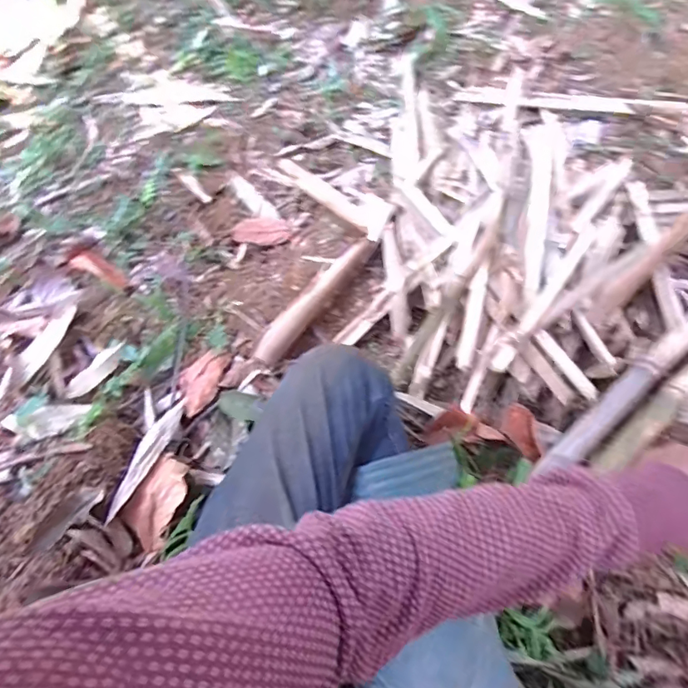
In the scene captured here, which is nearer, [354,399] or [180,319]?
[354,399]

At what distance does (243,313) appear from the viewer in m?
0.737

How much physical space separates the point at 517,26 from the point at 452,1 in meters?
0.163

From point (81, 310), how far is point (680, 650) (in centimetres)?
85.9

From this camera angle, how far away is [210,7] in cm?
113.4

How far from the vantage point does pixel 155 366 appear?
0.700 m

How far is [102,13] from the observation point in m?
1.131

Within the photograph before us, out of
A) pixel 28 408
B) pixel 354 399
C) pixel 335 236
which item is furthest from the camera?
pixel 335 236

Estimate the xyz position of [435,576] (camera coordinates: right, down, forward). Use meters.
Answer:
(0.054, 0.137, 0.290)

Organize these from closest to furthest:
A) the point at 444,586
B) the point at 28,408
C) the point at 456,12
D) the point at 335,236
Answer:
the point at 444,586
the point at 28,408
the point at 335,236
the point at 456,12

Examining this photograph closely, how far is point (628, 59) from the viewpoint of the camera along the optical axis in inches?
36.85

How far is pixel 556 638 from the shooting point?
1.701 feet

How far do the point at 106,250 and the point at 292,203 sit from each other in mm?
328

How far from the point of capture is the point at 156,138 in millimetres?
918

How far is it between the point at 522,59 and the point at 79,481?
1.103m

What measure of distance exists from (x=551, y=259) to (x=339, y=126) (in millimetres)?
497

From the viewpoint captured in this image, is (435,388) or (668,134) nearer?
(435,388)

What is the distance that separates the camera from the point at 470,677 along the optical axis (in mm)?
440

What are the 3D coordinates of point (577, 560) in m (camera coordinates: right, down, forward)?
(0.146, 0.135, 0.311)

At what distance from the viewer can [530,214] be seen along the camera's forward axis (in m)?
0.647

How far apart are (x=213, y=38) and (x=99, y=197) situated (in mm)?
509

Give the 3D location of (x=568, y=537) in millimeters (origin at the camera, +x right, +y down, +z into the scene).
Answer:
(141, 121, 311)
